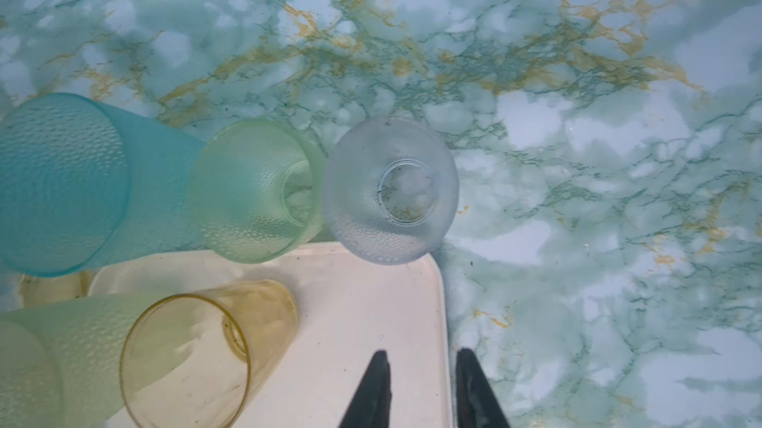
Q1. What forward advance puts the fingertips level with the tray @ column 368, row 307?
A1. about 12 cm

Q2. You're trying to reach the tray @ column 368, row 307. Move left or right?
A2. left

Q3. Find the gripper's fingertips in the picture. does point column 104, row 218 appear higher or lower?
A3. higher

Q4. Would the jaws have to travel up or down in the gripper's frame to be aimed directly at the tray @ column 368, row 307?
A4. down

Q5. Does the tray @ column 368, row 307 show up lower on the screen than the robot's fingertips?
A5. no

